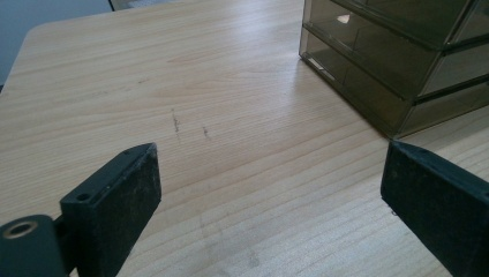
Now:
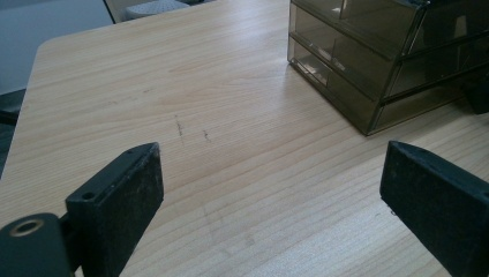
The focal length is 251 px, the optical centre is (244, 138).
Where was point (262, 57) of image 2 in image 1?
[270, 50]
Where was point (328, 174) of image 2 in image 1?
[346, 183]
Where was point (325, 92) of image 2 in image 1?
[342, 90]
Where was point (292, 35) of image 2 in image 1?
[306, 26]
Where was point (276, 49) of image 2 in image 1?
[286, 42]
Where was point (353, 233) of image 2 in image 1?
[379, 256]
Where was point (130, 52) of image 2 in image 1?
[127, 40]
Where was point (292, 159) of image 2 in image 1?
[304, 164]
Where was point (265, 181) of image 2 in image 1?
[273, 188]
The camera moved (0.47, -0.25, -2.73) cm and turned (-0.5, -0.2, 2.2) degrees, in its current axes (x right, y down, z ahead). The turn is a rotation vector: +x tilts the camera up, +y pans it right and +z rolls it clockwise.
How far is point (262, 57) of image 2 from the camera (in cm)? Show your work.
In image 1: (270, 50)
Lens distortion: small
With the camera's turn undone = (270, 50) rotated by (0.5, 0.2, -2.2) degrees = (268, 47)
Disparity in y = 47 - 57 = -10 px
Pixels from centre = 47 - 138 = -91 px
Depth = (focal length × move down - pixels from centre × move ahead) / disparity = (251 × (-0.25) - (-91) × (-2.73)) / (-10) = (-62.75 - 248.43) / (-10) = -311.18 / (-10) = 31.1 cm
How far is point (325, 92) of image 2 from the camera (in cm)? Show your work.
In image 1: (342, 90)
Lens distortion: small
With the camera's turn undone = (342, 90) rotated by (0.5, 0.2, -2.2) degrees = (341, 84)
Disparity in x = 341 - 325 = 16 px
Pixels from centre = 341 - 244 = 97 px
Depth = (focal length × move right - pixels from centre × move ahead) / disparity = (251 × 0.47 - 97 × (-2.73)) / 16 = (117.97 - (-264.81)) / 16 = 382.78 / 16 = 23.9 cm
